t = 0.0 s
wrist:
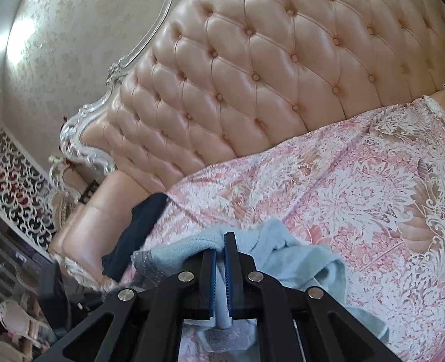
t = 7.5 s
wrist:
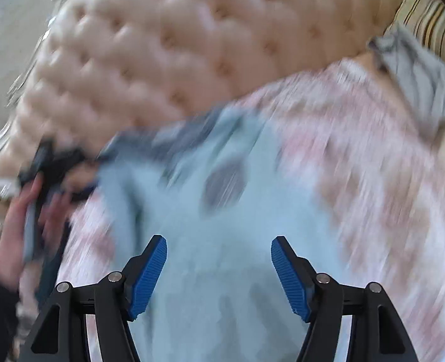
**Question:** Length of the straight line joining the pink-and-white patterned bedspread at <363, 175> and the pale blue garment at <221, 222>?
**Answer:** 6.5in

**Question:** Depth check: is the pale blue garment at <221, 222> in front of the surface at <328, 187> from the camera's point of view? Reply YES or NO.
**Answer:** NO

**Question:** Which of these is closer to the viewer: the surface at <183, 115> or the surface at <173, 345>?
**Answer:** the surface at <173, 345>

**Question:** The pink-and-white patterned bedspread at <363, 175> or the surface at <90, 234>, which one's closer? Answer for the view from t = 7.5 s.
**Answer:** the pink-and-white patterned bedspread at <363, 175>

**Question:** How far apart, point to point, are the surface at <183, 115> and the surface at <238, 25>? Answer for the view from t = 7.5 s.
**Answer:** 10.7in

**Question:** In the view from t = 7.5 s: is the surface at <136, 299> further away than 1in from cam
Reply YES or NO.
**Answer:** YES

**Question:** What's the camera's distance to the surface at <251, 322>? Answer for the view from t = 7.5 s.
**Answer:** 5.2in

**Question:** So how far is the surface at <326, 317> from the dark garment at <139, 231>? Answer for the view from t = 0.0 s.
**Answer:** 24.6in

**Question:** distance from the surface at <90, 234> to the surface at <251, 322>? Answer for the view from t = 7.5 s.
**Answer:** 17.0in

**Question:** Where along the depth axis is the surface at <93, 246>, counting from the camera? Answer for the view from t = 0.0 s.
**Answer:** 24.0in

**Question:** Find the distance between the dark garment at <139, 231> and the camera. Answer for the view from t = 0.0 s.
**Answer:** 22.9in

